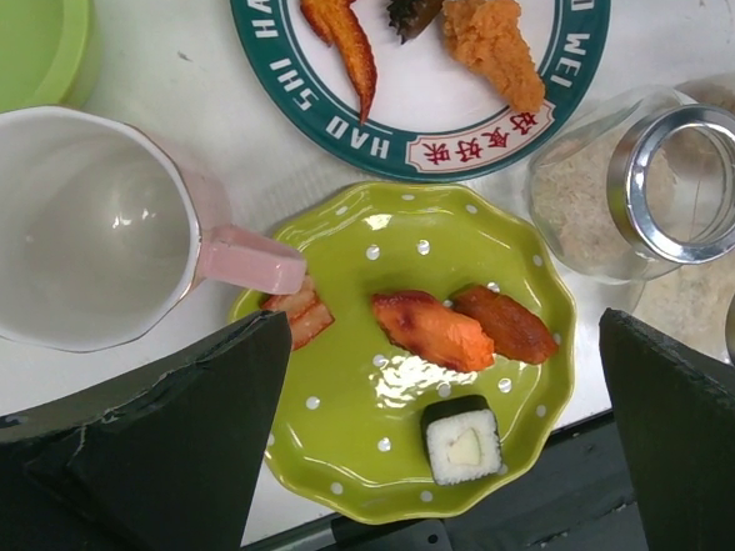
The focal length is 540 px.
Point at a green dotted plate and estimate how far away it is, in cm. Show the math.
Location: (394, 238)
Endpoints: (414, 517), (429, 186)
Size in pixels = sqrt((429 - 414)^2 + (517 - 186)^2) = 331 px
Real size: about 18.9 cm
Depth = focal length * real size / size in pixels = 540 * 18.9 / 331 = 30.8 cm
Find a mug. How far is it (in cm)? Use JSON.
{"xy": [76, 229], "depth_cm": 25.0}
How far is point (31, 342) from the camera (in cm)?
17.8
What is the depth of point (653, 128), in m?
0.22
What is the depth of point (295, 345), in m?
0.29
